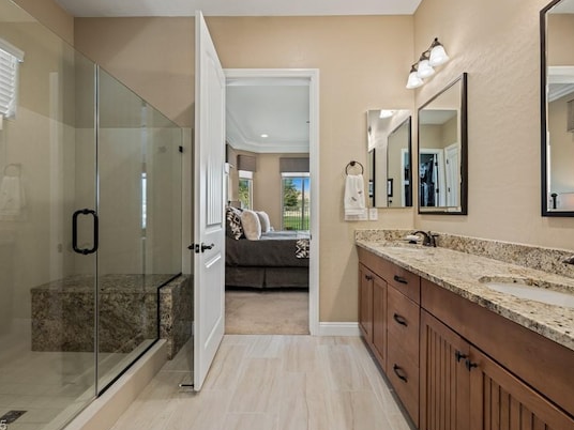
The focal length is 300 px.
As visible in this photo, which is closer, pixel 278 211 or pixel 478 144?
pixel 478 144

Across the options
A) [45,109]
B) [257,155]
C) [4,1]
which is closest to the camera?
[4,1]

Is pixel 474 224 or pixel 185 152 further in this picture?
pixel 185 152

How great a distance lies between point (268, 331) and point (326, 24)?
2.82 meters

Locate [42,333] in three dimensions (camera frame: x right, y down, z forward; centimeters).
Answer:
(-166, 80, 206)

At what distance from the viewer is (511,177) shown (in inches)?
59.3

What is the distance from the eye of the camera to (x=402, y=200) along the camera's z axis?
2655 millimetres

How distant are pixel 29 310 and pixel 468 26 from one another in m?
3.41

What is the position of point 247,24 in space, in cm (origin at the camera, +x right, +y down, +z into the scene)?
(-35, -171, 266)

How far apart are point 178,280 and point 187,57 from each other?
1.97m

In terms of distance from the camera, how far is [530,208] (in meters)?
1.38

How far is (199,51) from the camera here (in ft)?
5.92

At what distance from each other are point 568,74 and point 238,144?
21.5ft

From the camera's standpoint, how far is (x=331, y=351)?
240 centimetres

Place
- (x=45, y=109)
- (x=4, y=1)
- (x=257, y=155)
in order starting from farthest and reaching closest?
1. (x=257, y=155)
2. (x=45, y=109)
3. (x=4, y=1)

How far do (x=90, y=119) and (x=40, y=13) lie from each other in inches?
38.4

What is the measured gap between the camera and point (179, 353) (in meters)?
2.38

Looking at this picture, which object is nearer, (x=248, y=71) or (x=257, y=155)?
(x=248, y=71)

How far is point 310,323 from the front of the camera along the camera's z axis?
2.74 m

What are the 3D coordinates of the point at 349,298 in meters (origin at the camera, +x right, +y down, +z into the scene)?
(0.56, 0.75, 2.69)

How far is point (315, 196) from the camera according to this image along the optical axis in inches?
105

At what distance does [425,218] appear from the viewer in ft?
8.06

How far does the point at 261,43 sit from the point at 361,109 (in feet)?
3.50
